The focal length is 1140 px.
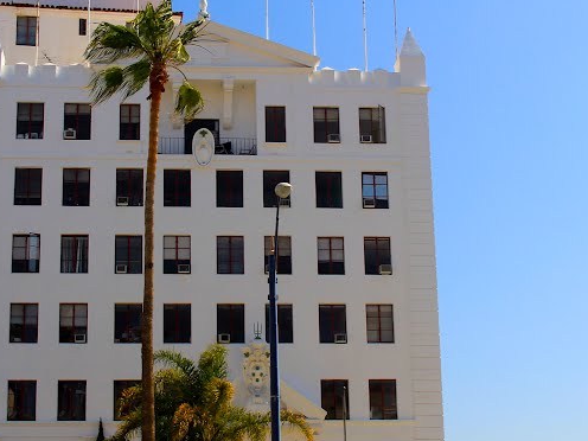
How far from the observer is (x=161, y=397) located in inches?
1480

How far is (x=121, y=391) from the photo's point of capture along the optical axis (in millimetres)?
44172

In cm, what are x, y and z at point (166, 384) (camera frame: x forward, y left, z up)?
(3781, 427, -549)

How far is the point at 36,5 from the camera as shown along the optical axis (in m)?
54.5

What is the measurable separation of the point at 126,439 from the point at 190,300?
29.3 feet

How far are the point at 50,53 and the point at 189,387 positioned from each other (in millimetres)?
22700

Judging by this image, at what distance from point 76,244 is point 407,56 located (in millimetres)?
16509

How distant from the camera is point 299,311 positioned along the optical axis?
45892 mm

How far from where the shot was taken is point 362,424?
44833mm

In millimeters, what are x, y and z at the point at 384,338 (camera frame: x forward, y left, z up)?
(46326, -3689, -4809)

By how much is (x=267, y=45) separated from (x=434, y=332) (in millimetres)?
14023

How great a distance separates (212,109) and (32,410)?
1482 centimetres

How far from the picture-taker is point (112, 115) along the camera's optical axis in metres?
47.5

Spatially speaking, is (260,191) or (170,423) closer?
(170,423)

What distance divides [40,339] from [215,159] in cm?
1031

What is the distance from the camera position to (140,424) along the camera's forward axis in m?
36.8

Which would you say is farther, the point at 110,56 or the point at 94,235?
the point at 94,235

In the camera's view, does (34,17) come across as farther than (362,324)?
Yes

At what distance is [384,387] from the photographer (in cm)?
4563

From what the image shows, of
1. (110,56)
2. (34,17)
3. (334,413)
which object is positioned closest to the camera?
(110,56)

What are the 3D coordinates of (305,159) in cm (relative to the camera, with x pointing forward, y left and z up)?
(4808, -47, 258)

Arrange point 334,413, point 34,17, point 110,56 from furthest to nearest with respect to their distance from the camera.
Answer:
1. point 34,17
2. point 334,413
3. point 110,56

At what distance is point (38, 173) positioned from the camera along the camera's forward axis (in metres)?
46.8
